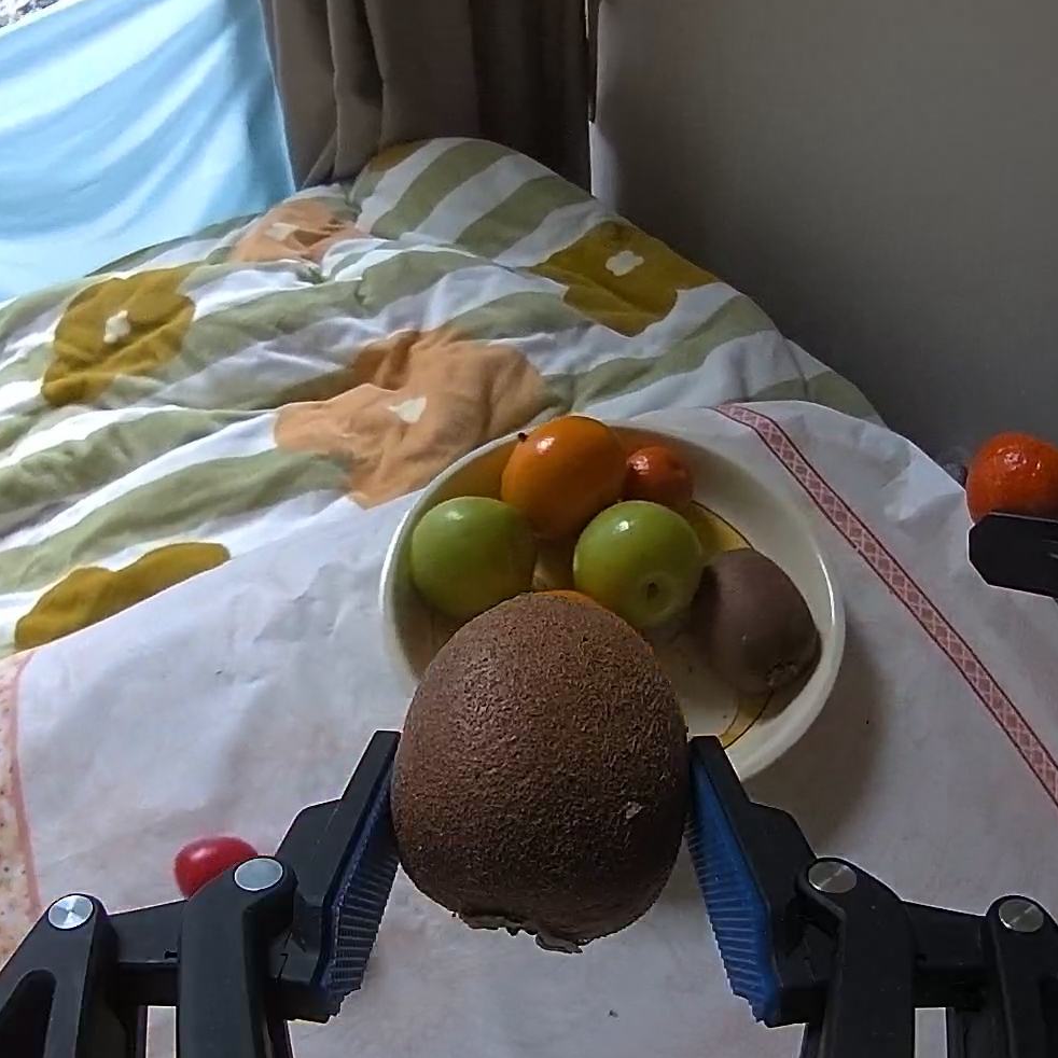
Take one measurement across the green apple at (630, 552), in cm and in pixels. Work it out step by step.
Real size ≈ 5.2 cm
Edge pixels: (588, 524), (694, 594)
Size in pixels = sqrt((694 - 588)^2 + (594 - 524)^2) = 127 px
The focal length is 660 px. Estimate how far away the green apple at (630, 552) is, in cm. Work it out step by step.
Distance from the camera = focal length * real size / size in pixels = 660 * 5.2 / 127 = 27.0 cm
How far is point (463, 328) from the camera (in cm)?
71.2
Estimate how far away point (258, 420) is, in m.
0.643
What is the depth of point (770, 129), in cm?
79.0
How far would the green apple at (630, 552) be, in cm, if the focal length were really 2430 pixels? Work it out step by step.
Distance from the camera = focal length * real size / size in pixels = 2430 * 5.2 / 127 = 99.5 cm
